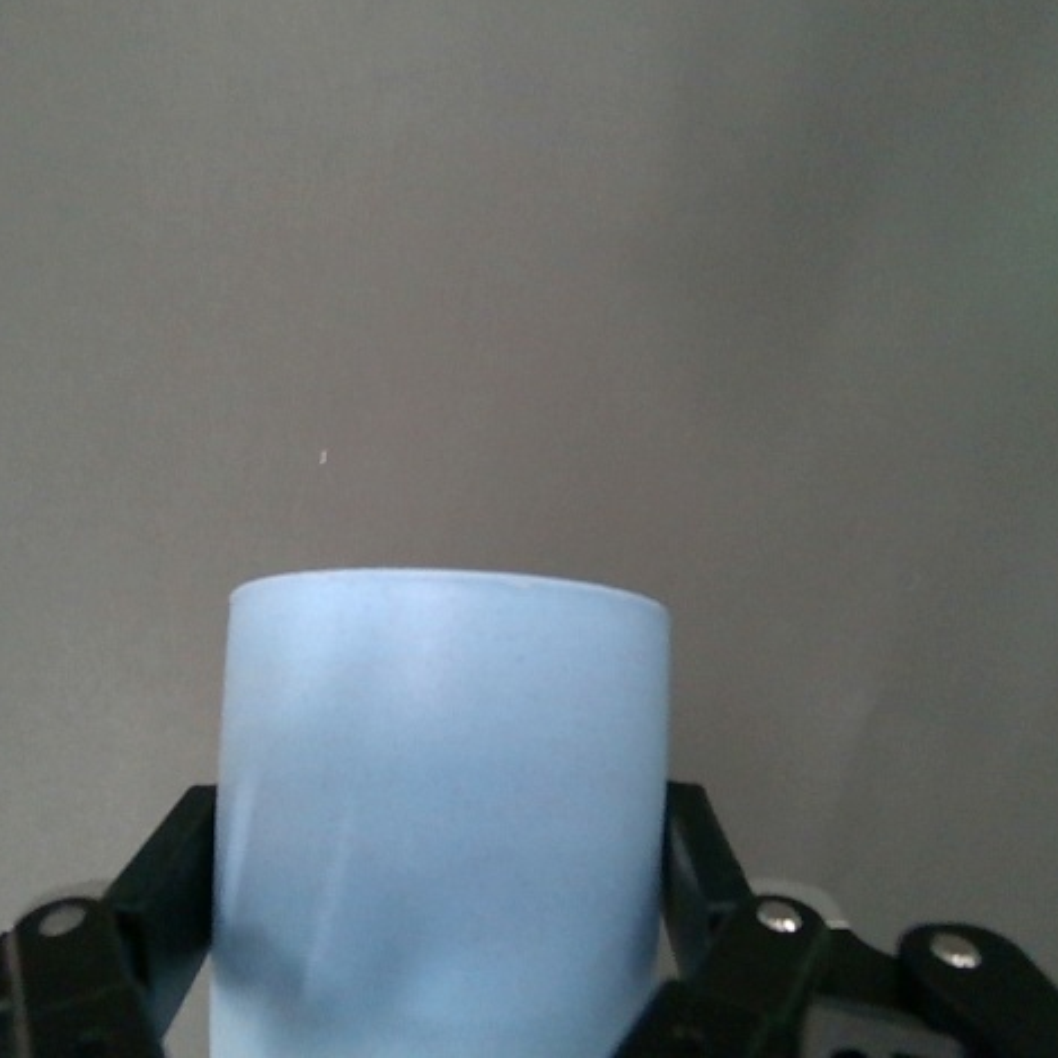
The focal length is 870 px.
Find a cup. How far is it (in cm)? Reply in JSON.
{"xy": [442, 827], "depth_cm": 10.6}
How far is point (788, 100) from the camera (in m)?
0.460
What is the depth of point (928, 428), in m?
0.494
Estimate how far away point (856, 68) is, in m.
0.460
